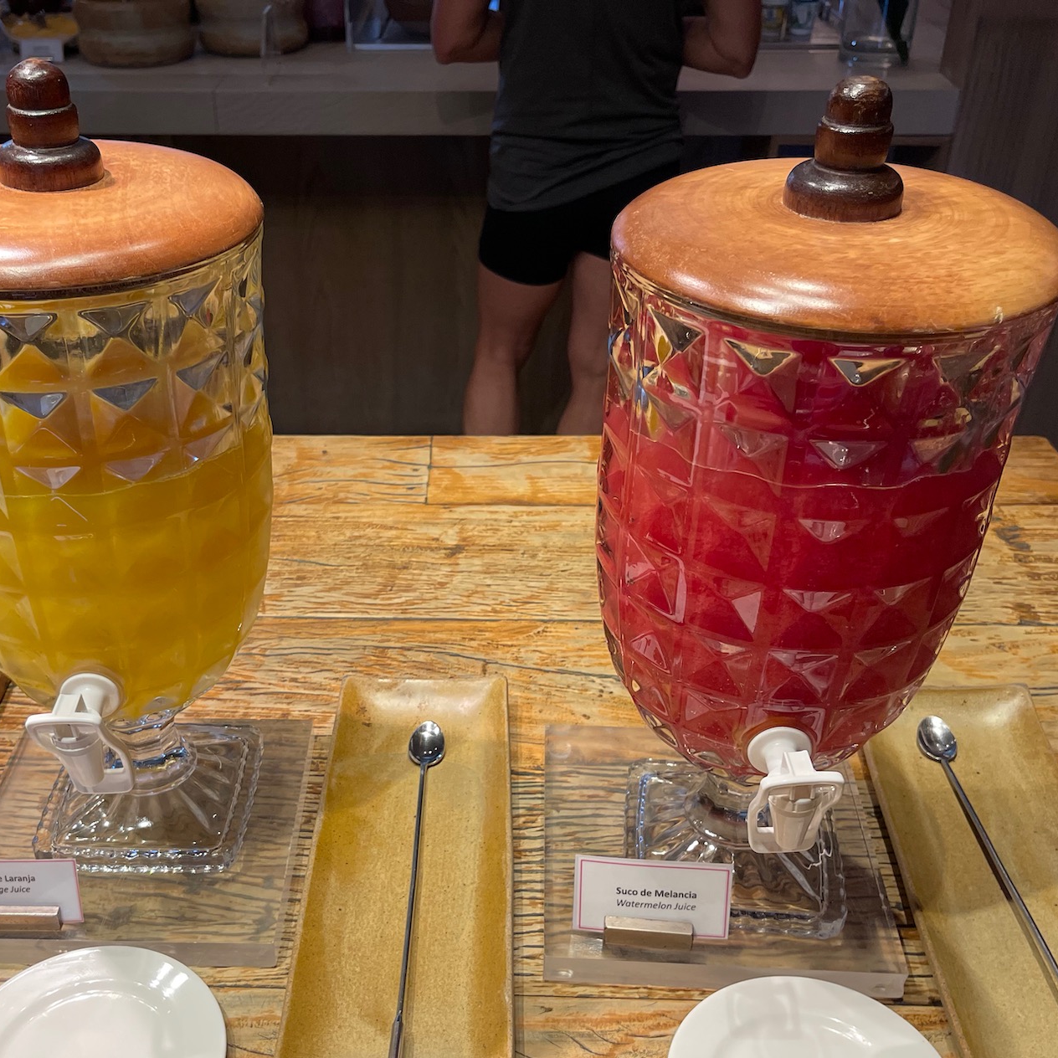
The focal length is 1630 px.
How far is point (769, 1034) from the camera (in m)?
0.85
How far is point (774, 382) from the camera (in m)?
0.73
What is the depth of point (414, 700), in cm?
108.6
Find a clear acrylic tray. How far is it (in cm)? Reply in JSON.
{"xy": [152, 897], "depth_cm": 94.9}
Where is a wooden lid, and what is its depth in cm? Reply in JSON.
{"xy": [847, 236], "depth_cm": 73.5}
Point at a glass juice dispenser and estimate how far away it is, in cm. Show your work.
Pixel: (798, 479)
Edge pixels: (738, 921), (879, 84)
Apparent span = √((879 - 738)² + (921 - 84)²) = 849 px
Real span ≈ 40.2 cm
Depth = focal length · real span / apparent span = 1630 · 40.2 / 849 = 77.2 cm
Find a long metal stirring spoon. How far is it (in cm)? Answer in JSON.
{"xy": [944, 755], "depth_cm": 101.5}
